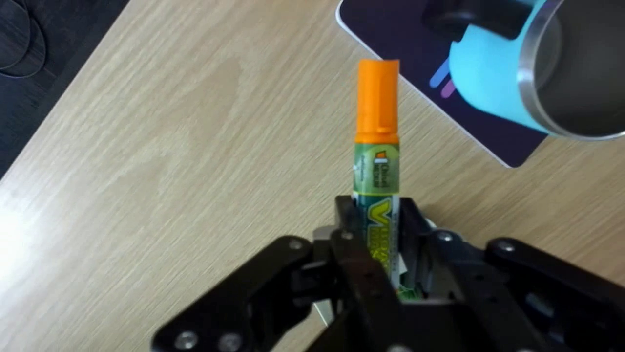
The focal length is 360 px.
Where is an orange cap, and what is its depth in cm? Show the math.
Pixel: (378, 100)
Edge pixels: (376, 143), (378, 60)
Size in the image = sqrt((378 - 376)**2 + (143 - 60)**2) = 83 px
Actual size ~ 3.5 cm
Depth = focal length * actual size / size in the image = 360 * 3.5 / 83 = 15.2 cm
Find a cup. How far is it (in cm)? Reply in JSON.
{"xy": [493, 73], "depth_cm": 22.5}
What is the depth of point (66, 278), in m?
0.359
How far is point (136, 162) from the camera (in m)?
0.322
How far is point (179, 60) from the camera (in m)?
0.293
